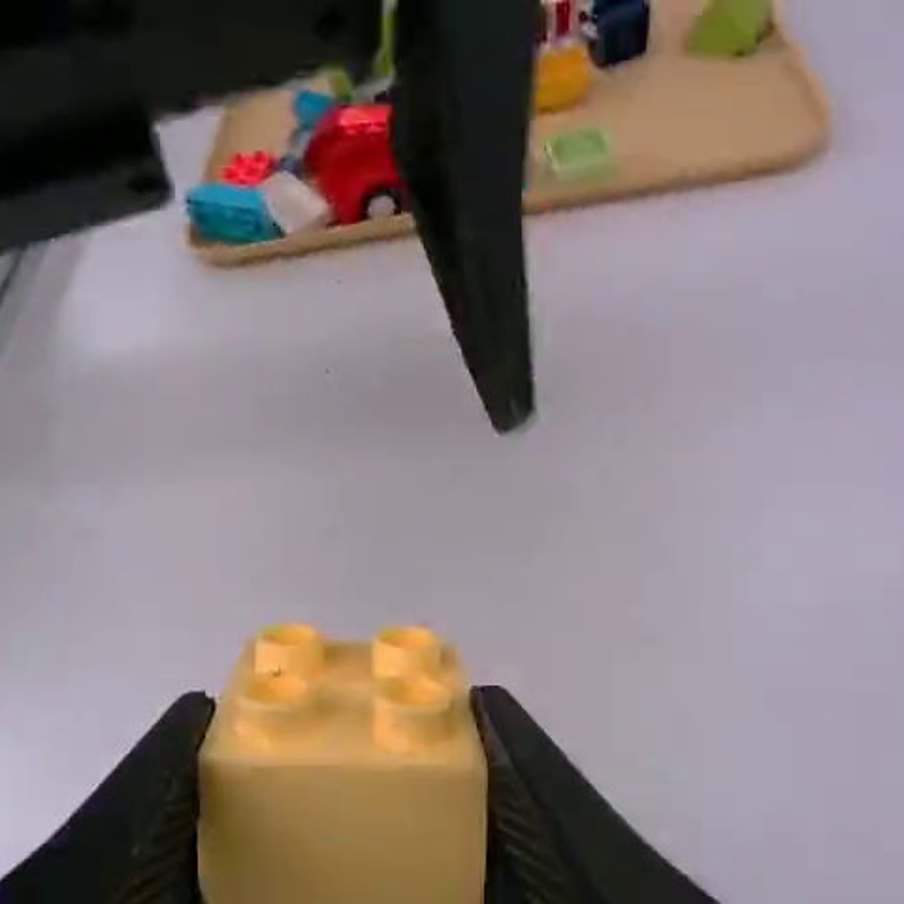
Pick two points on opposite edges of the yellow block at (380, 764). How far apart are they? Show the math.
Actual span ~ 3.1 cm
Opposite edges: (200, 764), (484, 764)
Span in the image = 484 - 200 = 284 px
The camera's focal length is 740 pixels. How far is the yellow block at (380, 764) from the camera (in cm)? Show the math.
Distance from the camera = focal length * actual span / span in the image = 740 * 3.1 / 284 = 8.1 cm
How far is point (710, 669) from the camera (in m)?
0.26
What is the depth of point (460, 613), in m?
0.29
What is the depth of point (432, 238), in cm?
14.3
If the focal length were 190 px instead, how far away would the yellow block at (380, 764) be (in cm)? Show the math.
Distance from the camera = focal length * actual span / span in the image = 190 * 3.1 / 284 = 2.1 cm
